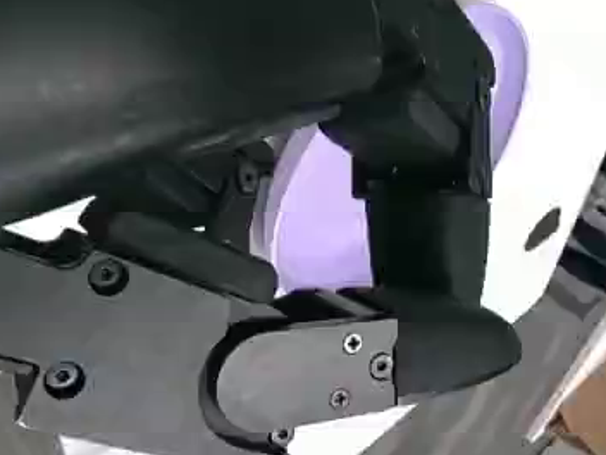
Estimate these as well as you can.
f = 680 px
Does the camera see point (x=314, y=180) from a shorter distance than point (x=534, y=295)? (Y/N)
Y.
At what distance from the camera does point (x=596, y=157) appear, in centimeters? A rough figure will do.
67 cm.
Tell me the distance between point (x=314, y=180) and point (x=494, y=269). Report lengths in centimeters. A rough figure will do.
36 cm.
Next, the distance between point (x=534, y=295) and point (x=565, y=88). Report lengths in centimeters. A rough figure will do.
38 cm.
how much farther is point (x=494, y=269) compared to point (x=357, y=240)
Report lengths in centimeters. A rough figure will do.
23 cm.
Determine whether point (x=565, y=88) or point (x=562, y=398) is closer to the camera.
Point (x=565, y=88).
I'm wondering how far point (x=596, y=157) is from point (x=562, y=398). Report lengths in centimeters. A rough figure will do.
73 cm.
